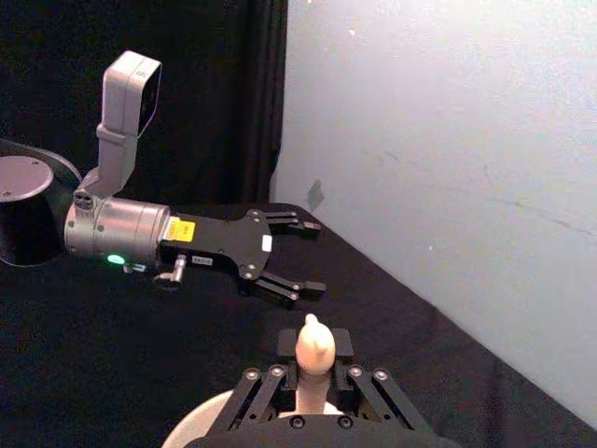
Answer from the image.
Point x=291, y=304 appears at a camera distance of 30.8 centimeters.
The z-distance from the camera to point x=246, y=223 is 35.1 centimeters.
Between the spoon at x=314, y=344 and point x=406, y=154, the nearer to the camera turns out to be the spoon at x=314, y=344.
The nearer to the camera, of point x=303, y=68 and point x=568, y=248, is point x=568, y=248.
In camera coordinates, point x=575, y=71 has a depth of 35.3 centimeters.
